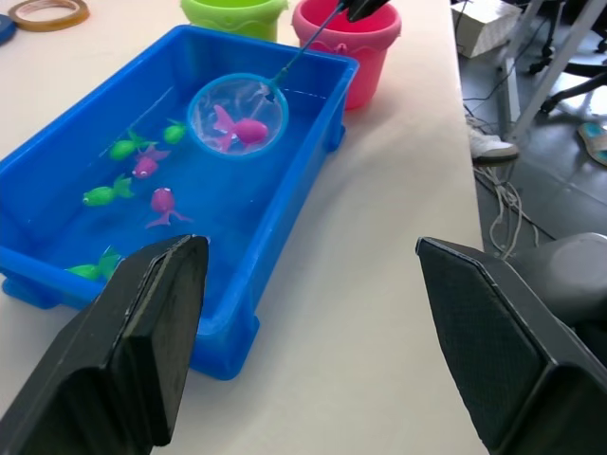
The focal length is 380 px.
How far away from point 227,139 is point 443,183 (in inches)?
8.45

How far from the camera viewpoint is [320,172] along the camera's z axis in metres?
0.36

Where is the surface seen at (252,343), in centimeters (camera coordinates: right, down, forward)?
(-3.4, 7.7, 24.9)

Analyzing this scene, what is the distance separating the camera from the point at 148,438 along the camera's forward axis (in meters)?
0.06

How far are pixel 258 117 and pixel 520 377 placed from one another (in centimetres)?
27.8

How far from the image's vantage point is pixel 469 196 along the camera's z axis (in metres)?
0.36

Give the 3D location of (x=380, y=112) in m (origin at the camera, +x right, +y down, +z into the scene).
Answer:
(0.091, -0.136, 0.440)

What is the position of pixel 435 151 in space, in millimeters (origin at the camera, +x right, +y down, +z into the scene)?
(142, -82, 401)

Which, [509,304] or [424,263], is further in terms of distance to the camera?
[424,263]

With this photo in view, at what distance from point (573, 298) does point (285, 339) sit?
0.32m

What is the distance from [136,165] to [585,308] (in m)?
0.46

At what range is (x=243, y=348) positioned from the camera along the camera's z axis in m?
0.23

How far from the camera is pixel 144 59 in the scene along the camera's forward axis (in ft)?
1.09

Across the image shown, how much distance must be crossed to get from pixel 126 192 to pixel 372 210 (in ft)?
0.69

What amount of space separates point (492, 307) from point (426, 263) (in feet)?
0.10

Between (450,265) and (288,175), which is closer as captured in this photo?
(450,265)

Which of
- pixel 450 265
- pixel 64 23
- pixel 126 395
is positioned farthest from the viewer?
pixel 64 23

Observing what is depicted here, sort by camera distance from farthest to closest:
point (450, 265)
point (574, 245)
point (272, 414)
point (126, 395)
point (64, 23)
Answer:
point (64, 23)
point (574, 245)
point (272, 414)
point (450, 265)
point (126, 395)

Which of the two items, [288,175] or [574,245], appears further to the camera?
[574,245]

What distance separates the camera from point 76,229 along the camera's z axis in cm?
28.3

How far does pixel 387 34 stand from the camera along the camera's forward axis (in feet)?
1.23

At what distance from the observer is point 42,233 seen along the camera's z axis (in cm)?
27.3

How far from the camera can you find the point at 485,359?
0.222 ft
